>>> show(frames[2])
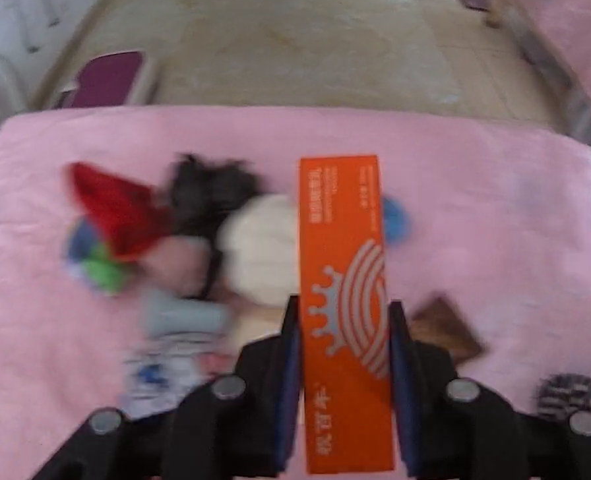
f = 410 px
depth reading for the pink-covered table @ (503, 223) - 26.1 cm
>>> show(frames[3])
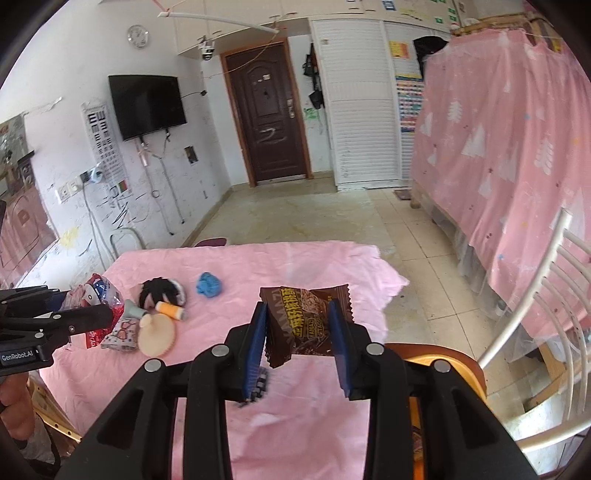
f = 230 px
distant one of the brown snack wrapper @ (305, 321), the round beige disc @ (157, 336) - The round beige disc
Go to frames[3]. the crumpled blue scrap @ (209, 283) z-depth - 28.9 cm
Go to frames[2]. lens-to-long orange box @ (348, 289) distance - 10.8 cm
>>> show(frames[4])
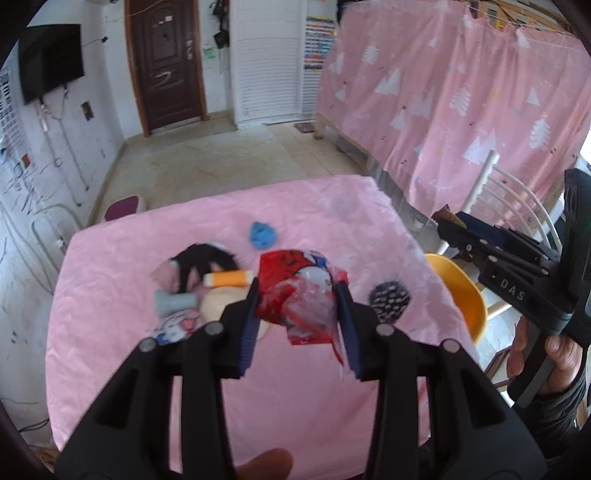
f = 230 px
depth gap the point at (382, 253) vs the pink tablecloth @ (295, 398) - 10.8 cm
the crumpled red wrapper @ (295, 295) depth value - 9.4 cm
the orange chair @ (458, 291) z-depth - 40.6 cm
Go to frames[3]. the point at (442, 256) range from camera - 134.0 cm
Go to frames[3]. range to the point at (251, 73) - 222.6 cm
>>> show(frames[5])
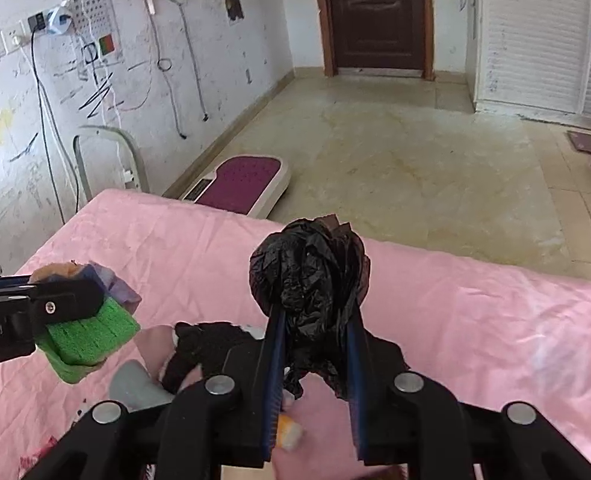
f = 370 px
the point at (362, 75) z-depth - 277.0 cm
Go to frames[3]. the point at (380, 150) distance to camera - 218.3 cm
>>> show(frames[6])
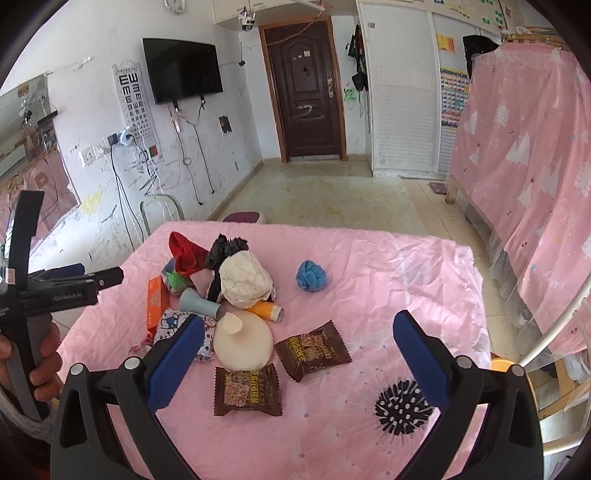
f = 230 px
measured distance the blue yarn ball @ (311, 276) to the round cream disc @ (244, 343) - 10.0 cm
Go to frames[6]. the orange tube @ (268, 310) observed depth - 23.1 cm
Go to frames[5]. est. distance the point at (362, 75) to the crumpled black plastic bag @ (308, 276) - 303.0 cm
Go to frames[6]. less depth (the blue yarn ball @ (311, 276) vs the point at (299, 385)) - The point at (299, 385)
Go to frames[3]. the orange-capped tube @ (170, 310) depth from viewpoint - 26.9 cm
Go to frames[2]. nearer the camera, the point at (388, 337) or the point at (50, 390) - The point at (388, 337)
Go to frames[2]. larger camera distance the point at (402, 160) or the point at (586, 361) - The point at (402, 160)
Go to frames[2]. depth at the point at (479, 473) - 5.2 cm
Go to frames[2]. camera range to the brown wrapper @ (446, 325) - 22.5 cm
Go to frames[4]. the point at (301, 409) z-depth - 16.1 cm
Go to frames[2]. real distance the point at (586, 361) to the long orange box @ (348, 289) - 20.6 cm
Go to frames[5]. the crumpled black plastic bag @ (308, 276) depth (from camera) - 11.2 cm
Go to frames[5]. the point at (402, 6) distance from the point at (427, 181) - 165.4 cm
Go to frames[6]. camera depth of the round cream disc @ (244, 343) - 20.6 cm
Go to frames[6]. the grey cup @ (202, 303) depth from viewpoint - 23.7 cm
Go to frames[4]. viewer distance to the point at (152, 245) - 27.6 cm
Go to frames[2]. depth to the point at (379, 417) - 9.8 cm
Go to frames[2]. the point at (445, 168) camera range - 28.5 cm
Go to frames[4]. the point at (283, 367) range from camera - 18.9 cm
